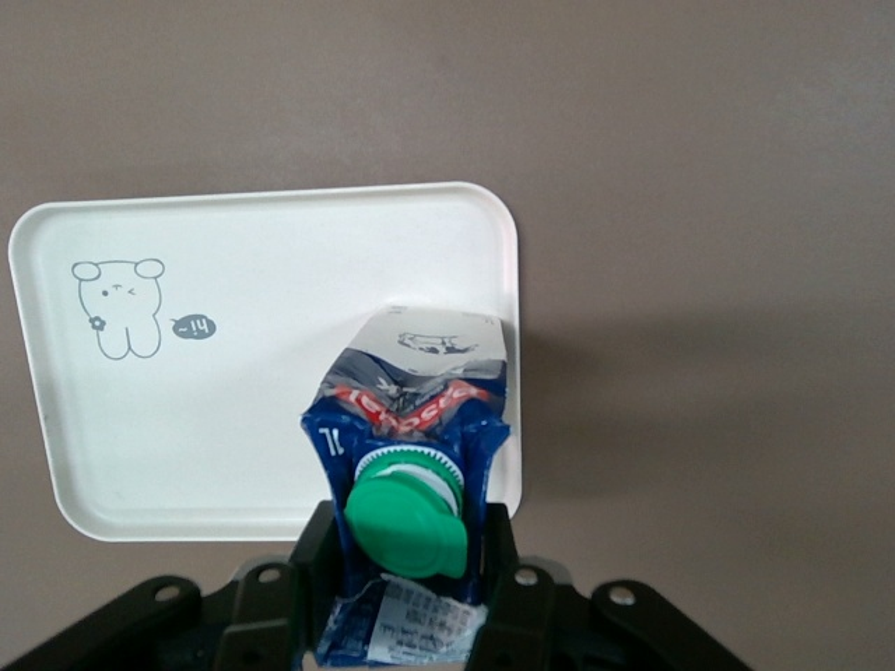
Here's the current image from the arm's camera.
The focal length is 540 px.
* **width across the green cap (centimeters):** 3
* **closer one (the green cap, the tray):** green cap
